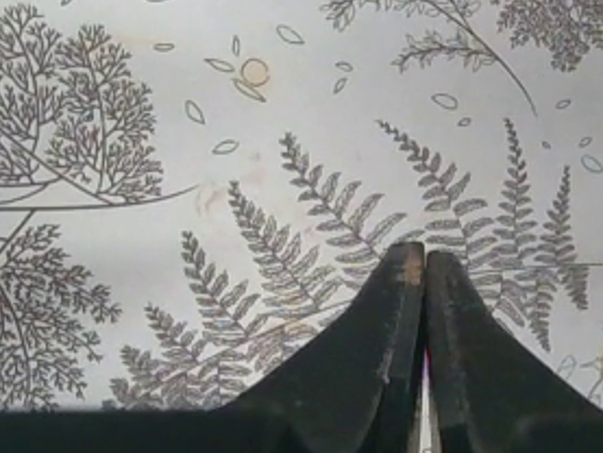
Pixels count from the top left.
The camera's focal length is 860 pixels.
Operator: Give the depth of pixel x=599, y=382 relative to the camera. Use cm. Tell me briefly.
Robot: 28.6 cm.
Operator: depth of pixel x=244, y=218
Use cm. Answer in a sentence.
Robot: It's about 23.7 cm away.
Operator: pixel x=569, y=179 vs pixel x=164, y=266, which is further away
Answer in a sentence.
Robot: That's pixel x=569, y=179.
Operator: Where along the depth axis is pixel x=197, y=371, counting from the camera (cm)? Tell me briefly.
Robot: Estimated at 23.8 cm.
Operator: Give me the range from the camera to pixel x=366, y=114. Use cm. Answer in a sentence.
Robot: The depth is 24.4 cm.
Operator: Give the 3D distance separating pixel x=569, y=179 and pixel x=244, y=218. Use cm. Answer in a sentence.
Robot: That's roughly 10.8 cm.
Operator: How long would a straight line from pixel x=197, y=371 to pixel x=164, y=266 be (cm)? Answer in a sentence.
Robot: It comes to 3.0 cm.
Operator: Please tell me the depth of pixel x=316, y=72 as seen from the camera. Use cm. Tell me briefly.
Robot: Somewhere near 23.7 cm.
